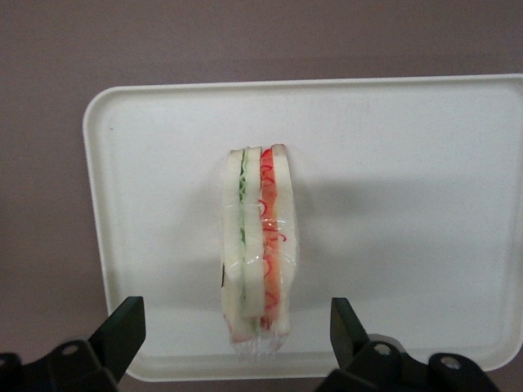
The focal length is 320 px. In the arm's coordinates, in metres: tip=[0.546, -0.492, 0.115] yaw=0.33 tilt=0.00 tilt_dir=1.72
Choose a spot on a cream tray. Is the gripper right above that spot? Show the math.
Cream tray: at (409, 205)
Where the gripper would land: (242, 283)
Error right in the image: about 0.139 m
Error up in the image: about 0.029 m
Image right, in the arm's axes = (cos(yaw), sin(yaw)) = (cos(0.33), sin(0.33)) = (0.946, 0.324)
Image up, in the arm's axes = (-sin(yaw), cos(yaw)) = (-0.324, 0.946)
Move = error right * image right + error up * image up = 0.139 * (0.946, 0.324) + 0.029 * (-0.324, 0.946) = (0.122, 0.072) m
Goal = tip + move = (0.546, -0.492) + (0.122, 0.072) = (0.668, -0.420) m
Distance to move = sqrt(0.122^2 + 0.072^2) = 0.142 m
Lined up (within 0.02 m)? 0.142 >= 0.02, so no
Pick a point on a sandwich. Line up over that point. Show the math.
Sandwich: at (257, 249)
Where the gripper would land: (242, 283)
Error right in the image: about 0.008 m
Error up in the image: about 0.018 m
Image right, in the arm's axes = (cos(yaw), sin(yaw)) = (cos(0.33), sin(0.33)) = (0.946, 0.324)
Image up, in the arm's axes = (-sin(yaw), cos(yaw)) = (-0.324, 0.946)
Move = error right * image right + error up * image up = 0.008 * (0.946, 0.324) + 0.018 * (-0.324, 0.946) = (0.002, 0.020) m
Goal = tip + move = (0.546, -0.492) + (0.002, 0.020) = (0.548, -0.472) m
Distance to move = sqrt(0.002^2 + 0.020^2) = 0.02010 m
Lined up already (within 0.02 m)? 0.02010 >= 0.02, so no
